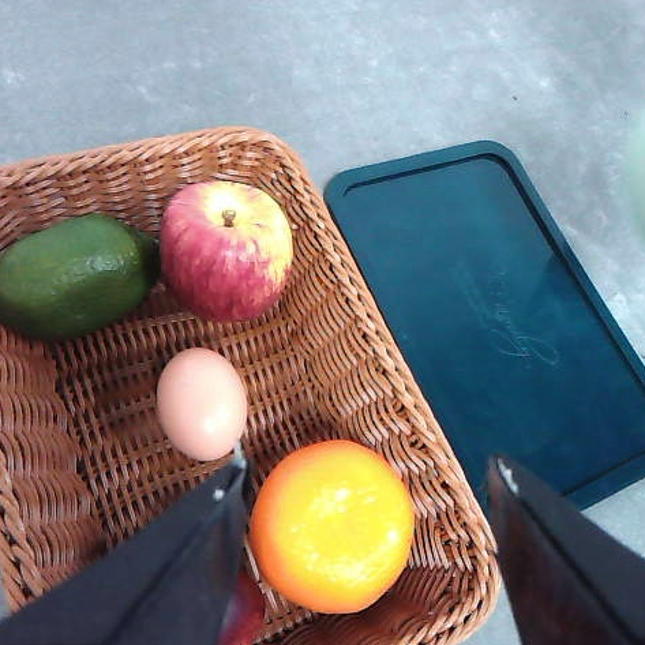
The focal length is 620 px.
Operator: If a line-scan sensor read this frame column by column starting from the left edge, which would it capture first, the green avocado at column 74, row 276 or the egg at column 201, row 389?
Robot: The green avocado.
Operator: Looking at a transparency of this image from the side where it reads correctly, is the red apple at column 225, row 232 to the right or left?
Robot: Left.
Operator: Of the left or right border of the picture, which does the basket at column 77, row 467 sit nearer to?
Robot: Left.
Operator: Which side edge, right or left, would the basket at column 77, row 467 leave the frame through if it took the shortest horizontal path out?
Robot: Left.
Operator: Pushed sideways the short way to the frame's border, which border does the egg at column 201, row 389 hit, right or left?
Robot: Left.
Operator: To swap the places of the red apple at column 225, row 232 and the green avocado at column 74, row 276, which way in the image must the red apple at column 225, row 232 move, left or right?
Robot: Left.
